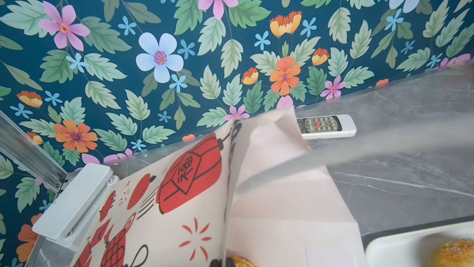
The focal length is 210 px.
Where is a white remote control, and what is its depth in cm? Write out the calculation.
Position in the image: (332, 125)
Endpoints: (326, 115), (327, 138)
Span in pixels = √((327 − 326)² + (138 − 115)²) = 23 px
True span ≈ 4.9 cm
Distance from the camera = focal length × true span ÷ span in pixels = 210 × 4.9 ÷ 23 = 44.7 cm
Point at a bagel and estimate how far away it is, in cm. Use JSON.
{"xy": [467, 261], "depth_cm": 21.8}
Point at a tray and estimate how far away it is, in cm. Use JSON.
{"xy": [398, 254], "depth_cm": 26.2}
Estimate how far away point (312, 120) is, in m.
0.429
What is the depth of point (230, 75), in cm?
43.6
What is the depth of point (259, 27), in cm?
38.8
